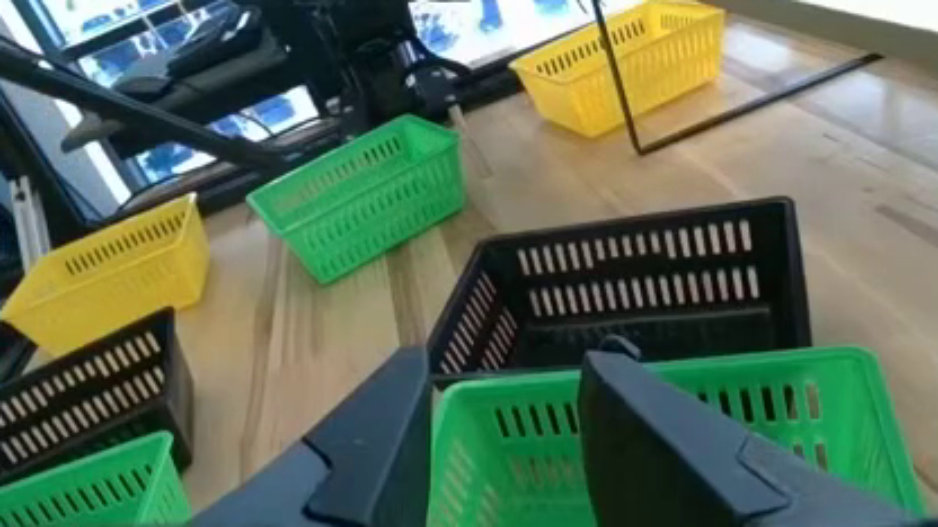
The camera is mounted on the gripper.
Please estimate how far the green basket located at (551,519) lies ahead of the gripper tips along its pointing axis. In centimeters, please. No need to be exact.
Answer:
Looks like 14 centimeters.
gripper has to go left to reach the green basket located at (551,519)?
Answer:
No.
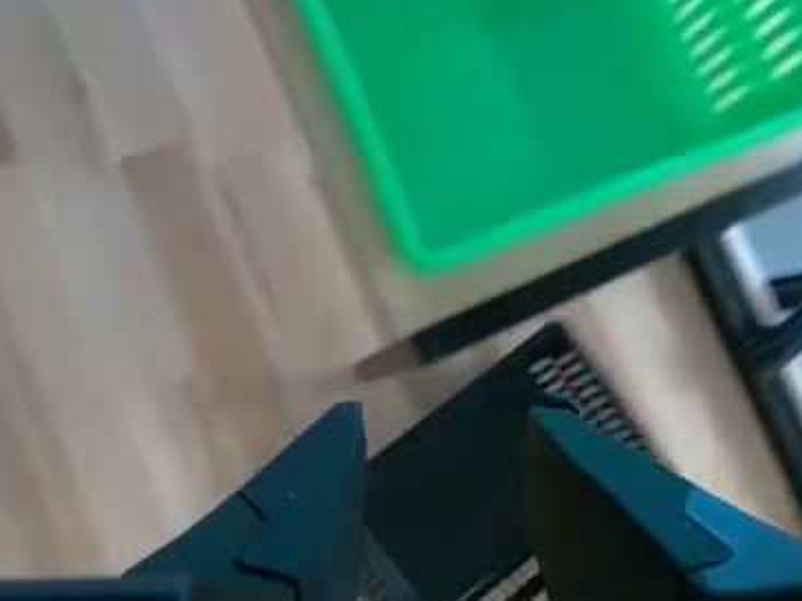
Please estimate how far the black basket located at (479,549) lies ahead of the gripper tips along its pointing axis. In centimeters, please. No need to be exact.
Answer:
Looks like 22 centimeters.
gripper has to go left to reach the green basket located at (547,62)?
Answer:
No.
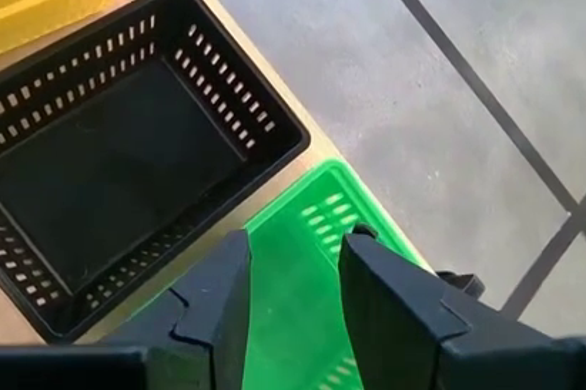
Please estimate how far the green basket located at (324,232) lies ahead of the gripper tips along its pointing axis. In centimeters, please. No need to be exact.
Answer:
Looks like 15 centimeters.
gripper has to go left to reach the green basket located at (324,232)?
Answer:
No.
